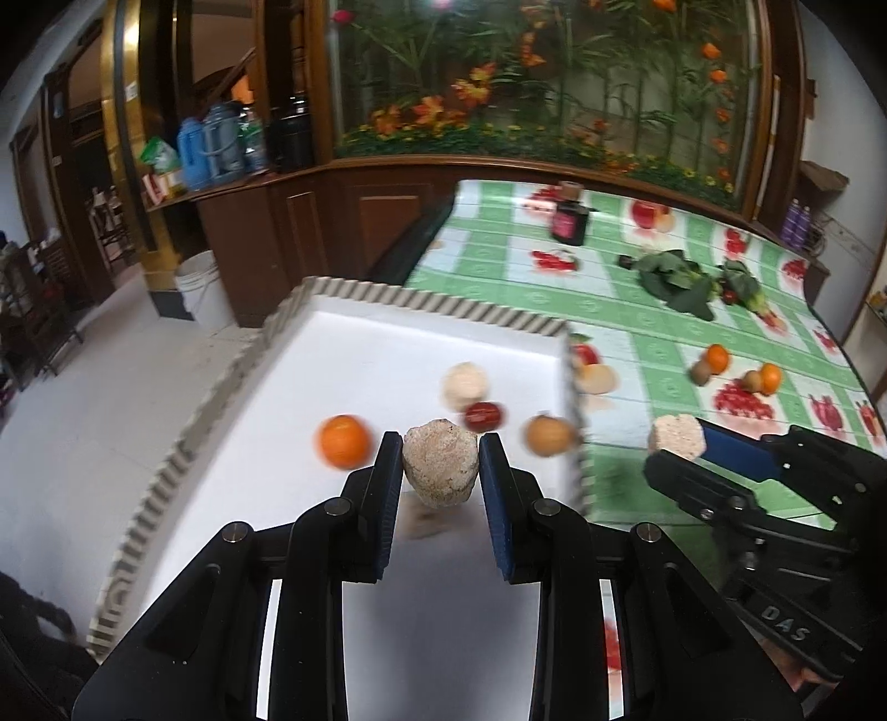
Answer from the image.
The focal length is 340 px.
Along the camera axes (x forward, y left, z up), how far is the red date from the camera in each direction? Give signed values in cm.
21.0, -2.8, -3.3
